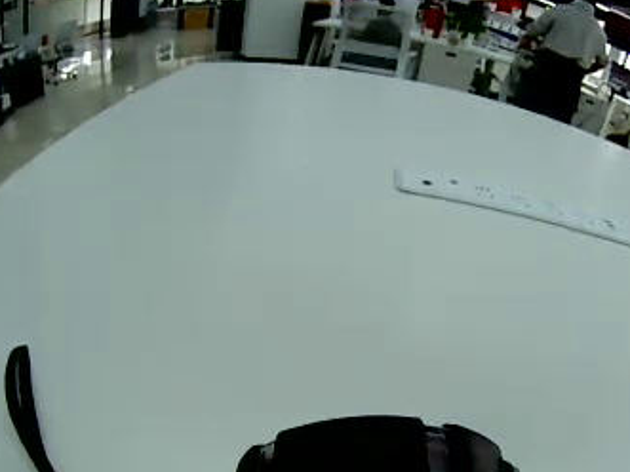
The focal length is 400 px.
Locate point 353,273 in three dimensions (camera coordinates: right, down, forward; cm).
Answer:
(2.5, 2.4, 26.4)

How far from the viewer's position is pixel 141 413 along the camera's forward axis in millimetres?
170

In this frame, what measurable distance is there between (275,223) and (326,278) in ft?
0.237

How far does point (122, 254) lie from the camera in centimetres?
26.8

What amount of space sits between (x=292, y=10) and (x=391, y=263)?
523.0 cm

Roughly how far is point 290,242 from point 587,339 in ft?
0.727

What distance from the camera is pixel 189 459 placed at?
15.3 centimetres

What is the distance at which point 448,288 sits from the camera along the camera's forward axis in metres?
0.259

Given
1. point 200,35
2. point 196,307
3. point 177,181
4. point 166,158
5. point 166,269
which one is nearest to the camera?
point 196,307

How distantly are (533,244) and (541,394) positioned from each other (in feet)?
0.555

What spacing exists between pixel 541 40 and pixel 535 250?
9.387 ft

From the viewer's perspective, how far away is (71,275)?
0.814 feet

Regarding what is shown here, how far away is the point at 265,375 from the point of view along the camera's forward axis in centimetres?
19.3

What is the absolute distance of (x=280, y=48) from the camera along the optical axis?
487.3 cm

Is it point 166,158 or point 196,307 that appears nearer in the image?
point 196,307

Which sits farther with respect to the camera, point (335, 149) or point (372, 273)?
point (335, 149)

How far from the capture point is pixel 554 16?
86.22 inches

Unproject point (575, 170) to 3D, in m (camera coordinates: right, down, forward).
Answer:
(0.387, -0.119, 0.523)

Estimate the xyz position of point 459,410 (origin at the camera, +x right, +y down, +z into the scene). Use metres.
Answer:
(0.071, 0.086, 0.179)

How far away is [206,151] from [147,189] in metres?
0.090

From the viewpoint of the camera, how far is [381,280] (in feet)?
0.851

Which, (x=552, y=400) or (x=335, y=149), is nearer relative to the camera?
(x=552, y=400)

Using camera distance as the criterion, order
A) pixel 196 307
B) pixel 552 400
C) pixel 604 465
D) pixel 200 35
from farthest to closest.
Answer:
pixel 200 35
pixel 196 307
pixel 552 400
pixel 604 465
